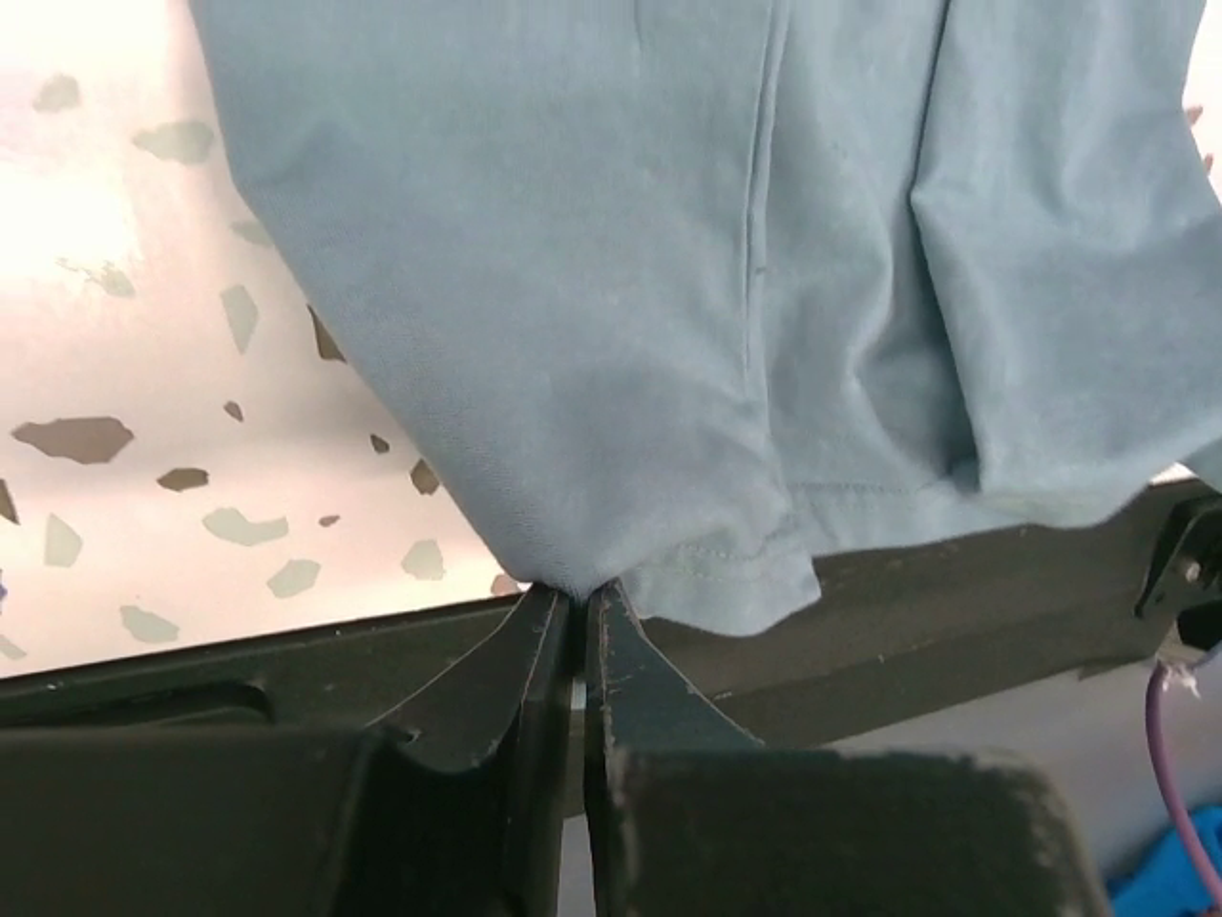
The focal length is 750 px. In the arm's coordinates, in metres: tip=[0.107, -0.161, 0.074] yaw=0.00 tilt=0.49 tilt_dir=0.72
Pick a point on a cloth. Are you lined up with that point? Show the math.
Cloth: at (728, 291)
Where the gripper would land: (567, 560)
Gap right in the image ~ 0.061 m
Gap up in the image ~ 0.037 m
Image right, in the arm's axes = (cos(yaw), sin(yaw)) = (cos(0.00), sin(0.00)) = (1.000, 0.000)
Image up, in the arm's axes = (-sin(yaw), cos(yaw)) = (0.000, 1.000)
Move = gap right * image right + gap up * image up = 0.061 * (1.000, 0.000) + 0.037 * (0.000, 1.000) = (0.061, 0.037) m
New position = tip + move = (0.107, -0.161) + (0.061, 0.037) = (0.168, -0.124) m
Length of the move = sqrt(0.061**2 + 0.037**2) = 0.071 m
Lined up (within 0.02 m)? 0.071 >= 0.02, so no
